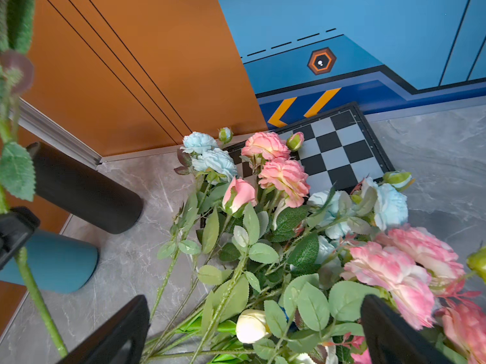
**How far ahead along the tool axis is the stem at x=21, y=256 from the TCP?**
35 millimetres.

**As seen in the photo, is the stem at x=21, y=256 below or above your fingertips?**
Above.

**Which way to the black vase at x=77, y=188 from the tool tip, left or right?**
Left.

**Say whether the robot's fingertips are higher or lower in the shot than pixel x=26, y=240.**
Lower.

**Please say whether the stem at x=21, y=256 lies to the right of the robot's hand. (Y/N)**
N.

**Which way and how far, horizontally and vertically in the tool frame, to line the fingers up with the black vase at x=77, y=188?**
Left by 321 millimetres, down by 95 millimetres.

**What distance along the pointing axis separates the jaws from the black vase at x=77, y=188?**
279 millimetres.

